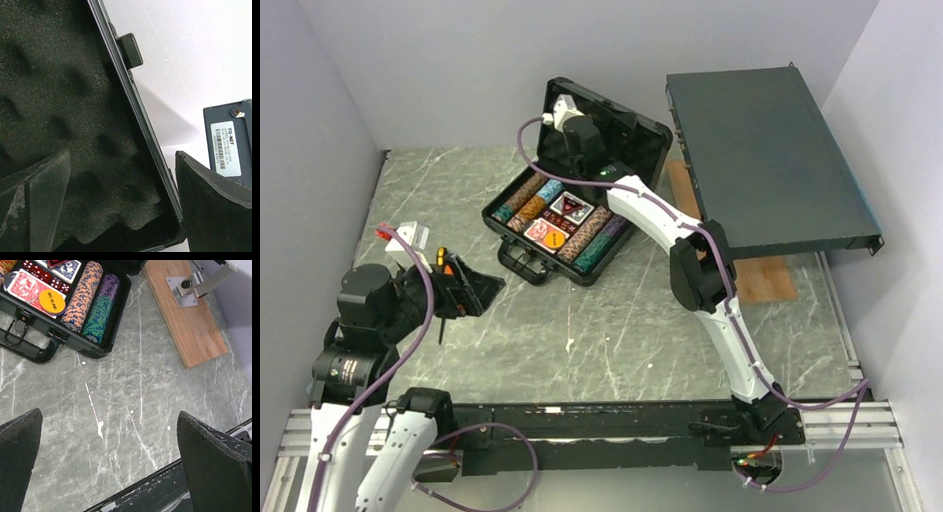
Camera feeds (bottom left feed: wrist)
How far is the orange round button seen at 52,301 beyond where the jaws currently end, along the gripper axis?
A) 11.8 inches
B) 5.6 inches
A
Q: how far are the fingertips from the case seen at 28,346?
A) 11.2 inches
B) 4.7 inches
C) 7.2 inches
A
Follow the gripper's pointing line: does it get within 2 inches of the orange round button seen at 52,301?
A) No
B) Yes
A
